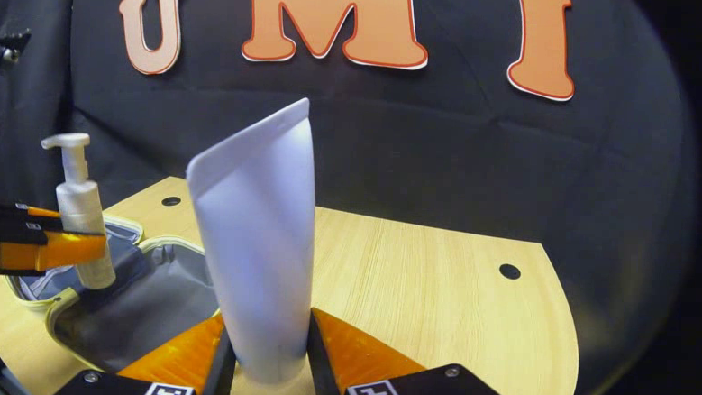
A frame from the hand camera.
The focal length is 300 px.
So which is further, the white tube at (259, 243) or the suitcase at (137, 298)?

Comparing how far the white tube at (259, 243) and the suitcase at (137, 298) are from the camera, the farther is the suitcase.

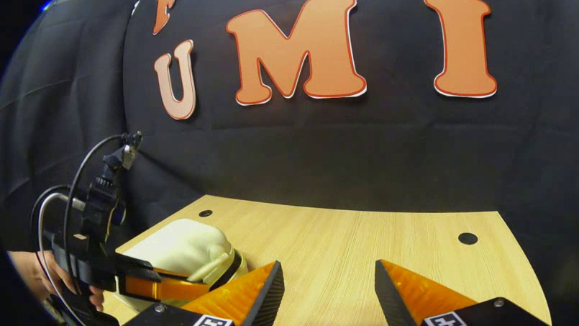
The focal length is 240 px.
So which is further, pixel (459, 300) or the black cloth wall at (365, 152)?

Comparing how far pixel (459, 300) and the black cloth wall at (365, 152) are from the camera, the farther is the black cloth wall at (365, 152).

